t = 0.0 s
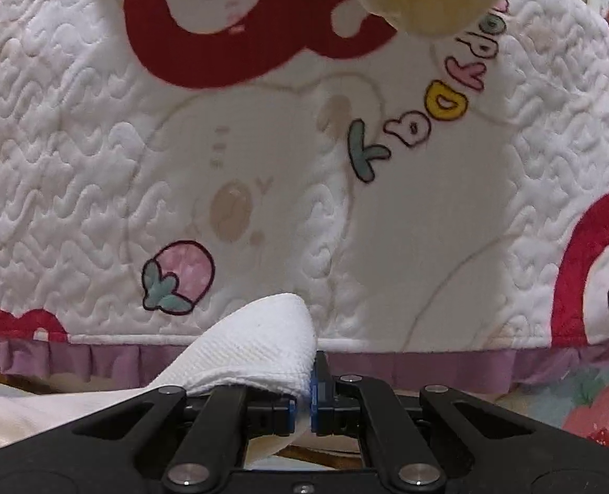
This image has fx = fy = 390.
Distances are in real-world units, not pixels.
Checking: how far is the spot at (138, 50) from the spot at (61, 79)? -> Approximately 3 inches
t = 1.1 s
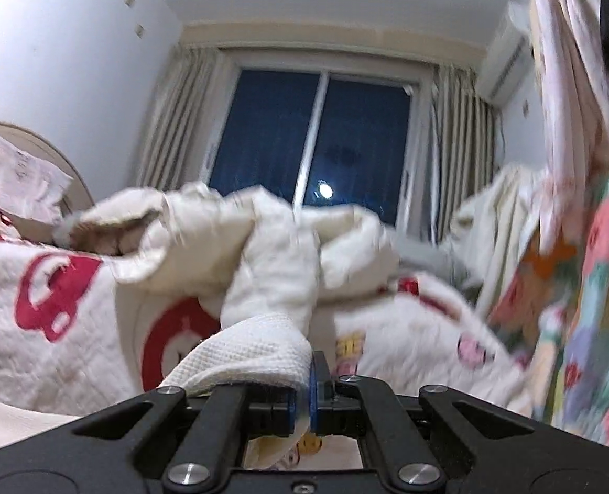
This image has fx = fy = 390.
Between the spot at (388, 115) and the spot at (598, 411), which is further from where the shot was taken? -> The spot at (388, 115)
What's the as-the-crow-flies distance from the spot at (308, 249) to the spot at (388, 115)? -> Approximately 89 inches
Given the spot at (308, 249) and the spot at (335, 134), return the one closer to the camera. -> The spot at (308, 249)
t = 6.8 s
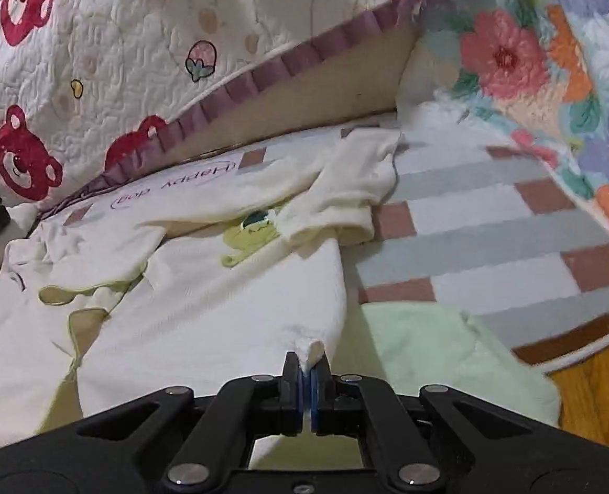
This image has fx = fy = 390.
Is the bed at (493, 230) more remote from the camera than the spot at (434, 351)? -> Yep
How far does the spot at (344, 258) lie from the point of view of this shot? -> Approximately 16 inches
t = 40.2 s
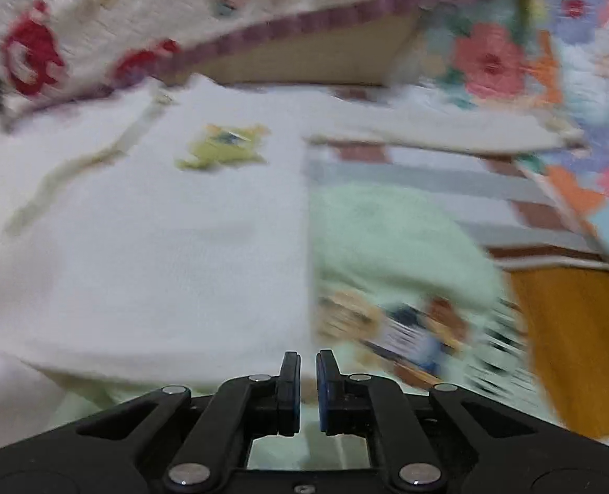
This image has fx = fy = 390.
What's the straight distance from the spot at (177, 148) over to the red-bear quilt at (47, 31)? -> Approximately 24 inches
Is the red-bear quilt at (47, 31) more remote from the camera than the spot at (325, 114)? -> Yep
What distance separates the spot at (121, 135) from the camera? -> Approximately 21 inches
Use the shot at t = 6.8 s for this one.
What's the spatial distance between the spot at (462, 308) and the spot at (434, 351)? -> Approximately 3 inches
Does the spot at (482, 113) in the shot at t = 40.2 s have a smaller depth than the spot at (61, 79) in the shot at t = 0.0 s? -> Nope
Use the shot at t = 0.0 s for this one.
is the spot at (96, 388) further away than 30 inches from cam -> Nope
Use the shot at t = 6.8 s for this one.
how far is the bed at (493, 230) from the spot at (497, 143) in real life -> Approximately 8 inches
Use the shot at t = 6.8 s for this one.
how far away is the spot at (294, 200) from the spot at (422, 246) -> Approximately 7 inches
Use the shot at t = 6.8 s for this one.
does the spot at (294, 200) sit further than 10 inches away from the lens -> Yep
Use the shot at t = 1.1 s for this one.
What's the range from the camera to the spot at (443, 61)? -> Approximately 91 inches
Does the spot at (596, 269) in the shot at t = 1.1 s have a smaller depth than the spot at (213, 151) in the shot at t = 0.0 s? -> Nope
